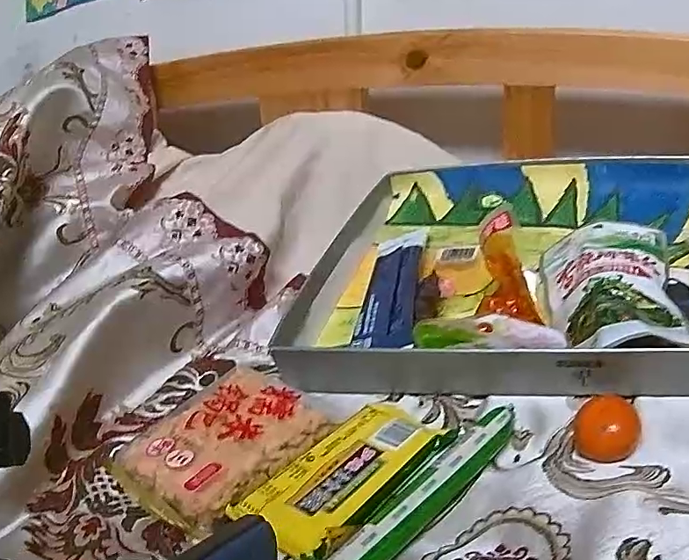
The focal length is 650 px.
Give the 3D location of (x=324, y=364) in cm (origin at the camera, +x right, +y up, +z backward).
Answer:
(-1.2, -4.9, -38.7)

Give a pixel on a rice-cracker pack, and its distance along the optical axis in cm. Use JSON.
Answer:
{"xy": [227, 447], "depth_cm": 32.1}

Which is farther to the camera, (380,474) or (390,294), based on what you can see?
(390,294)

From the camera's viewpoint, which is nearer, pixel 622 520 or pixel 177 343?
pixel 622 520

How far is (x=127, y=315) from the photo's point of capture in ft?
1.351

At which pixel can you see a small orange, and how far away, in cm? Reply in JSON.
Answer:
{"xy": [606, 425], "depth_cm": 28.9}

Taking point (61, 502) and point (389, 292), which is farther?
point (389, 292)

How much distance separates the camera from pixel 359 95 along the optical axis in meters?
0.646

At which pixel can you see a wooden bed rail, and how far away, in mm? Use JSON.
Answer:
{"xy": [569, 61], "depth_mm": 548}

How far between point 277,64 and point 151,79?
6.85 inches

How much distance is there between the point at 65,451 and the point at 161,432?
0.065 meters

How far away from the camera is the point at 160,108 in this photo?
2.452 feet

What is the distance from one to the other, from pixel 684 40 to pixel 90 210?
53.4 centimetres

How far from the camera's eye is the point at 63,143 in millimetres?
591

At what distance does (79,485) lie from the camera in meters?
0.321

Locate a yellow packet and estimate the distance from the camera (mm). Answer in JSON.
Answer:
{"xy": [350, 474], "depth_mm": 297}

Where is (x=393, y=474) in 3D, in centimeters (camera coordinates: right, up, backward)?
(2.1, -8.9, -29.3)

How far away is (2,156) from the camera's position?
1.578 feet

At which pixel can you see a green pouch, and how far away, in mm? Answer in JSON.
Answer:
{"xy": [613, 294], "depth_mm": 352}

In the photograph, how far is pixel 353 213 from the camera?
0.531 metres

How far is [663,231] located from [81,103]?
530 mm

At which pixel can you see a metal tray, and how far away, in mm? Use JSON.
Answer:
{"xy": [574, 368], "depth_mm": 324}

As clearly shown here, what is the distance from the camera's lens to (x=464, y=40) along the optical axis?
1.912ft
